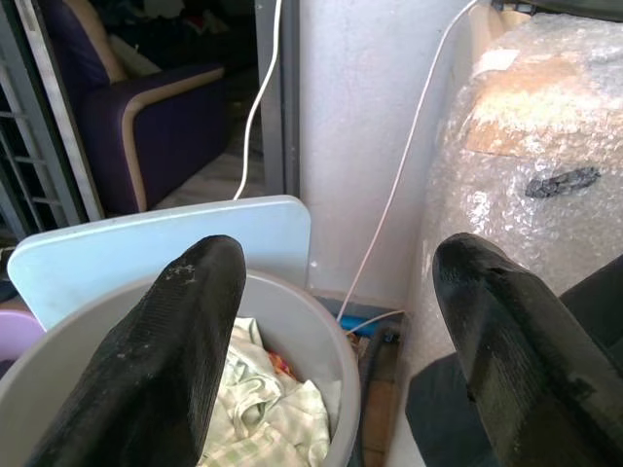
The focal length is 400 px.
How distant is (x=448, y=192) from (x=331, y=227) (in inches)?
26.53

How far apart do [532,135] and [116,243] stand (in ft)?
1.546

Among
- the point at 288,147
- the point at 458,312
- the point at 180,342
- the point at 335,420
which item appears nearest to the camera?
the point at 180,342

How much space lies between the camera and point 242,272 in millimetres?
106

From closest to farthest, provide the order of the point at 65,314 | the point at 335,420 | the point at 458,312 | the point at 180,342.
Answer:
the point at 180,342, the point at 458,312, the point at 335,420, the point at 65,314

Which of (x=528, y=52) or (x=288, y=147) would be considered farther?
(x=288, y=147)

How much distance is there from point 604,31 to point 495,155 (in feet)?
0.392

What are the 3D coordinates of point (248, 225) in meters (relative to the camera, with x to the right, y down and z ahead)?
(-0.090, -0.012, 0.540)

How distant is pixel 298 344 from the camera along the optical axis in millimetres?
467

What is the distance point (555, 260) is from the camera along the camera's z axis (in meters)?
0.337

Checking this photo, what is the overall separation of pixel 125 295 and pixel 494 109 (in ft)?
1.454

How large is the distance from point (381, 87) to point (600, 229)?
64.9 centimetres

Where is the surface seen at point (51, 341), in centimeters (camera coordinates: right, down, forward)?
(-28.2, 11.5, 41.9)

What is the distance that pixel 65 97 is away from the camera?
1166 millimetres

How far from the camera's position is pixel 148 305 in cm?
6.7

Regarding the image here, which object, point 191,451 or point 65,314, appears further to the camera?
point 65,314

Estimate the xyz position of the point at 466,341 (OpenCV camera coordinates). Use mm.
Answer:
(33, 23, 84)

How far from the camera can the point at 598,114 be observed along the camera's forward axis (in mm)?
292

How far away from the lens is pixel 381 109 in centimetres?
89.5

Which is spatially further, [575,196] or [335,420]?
[335,420]

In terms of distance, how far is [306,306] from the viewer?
455mm

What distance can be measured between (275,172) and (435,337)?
61.4 cm

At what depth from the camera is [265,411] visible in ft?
1.430
